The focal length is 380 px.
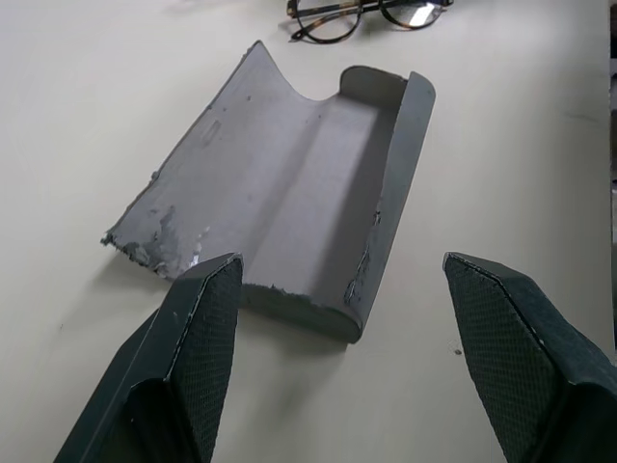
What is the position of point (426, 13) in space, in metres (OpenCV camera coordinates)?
(0.097, -0.176, 0.308)

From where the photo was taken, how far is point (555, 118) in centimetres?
23.1

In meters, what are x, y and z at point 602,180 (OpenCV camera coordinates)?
(0.157, -0.026, 0.201)

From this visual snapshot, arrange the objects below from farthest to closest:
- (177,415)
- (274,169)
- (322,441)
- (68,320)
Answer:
1. (274,169)
2. (68,320)
3. (322,441)
4. (177,415)

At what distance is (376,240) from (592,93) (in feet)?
0.655

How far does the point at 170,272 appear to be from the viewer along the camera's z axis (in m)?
0.192

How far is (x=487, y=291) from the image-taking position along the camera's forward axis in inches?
3.15

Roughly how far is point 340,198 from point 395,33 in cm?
17.0

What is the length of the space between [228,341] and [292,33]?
292mm

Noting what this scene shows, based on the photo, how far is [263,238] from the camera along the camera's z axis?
20.1 centimetres

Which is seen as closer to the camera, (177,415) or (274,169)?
(177,415)

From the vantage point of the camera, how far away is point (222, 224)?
20.8 cm

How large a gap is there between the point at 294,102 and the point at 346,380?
0.184 meters

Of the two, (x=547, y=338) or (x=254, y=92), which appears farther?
(x=254, y=92)

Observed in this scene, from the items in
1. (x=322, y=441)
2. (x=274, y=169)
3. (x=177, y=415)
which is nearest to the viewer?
(x=177, y=415)

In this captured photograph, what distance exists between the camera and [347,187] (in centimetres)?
21.3

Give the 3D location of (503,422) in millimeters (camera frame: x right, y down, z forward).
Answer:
(38, 37, 73)

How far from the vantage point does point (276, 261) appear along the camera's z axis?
192 millimetres

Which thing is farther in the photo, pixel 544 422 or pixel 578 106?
pixel 578 106

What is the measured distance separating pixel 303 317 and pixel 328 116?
14.2cm

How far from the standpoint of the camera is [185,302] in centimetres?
7.1

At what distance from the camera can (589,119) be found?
0.228m

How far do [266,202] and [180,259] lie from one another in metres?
0.055
